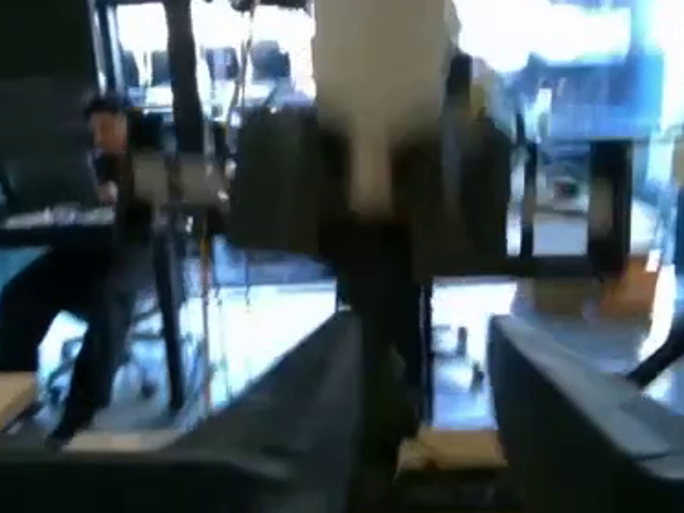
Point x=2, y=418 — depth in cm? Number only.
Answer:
74.4
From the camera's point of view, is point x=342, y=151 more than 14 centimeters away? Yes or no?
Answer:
yes
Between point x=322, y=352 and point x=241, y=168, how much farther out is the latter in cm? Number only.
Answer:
17.4
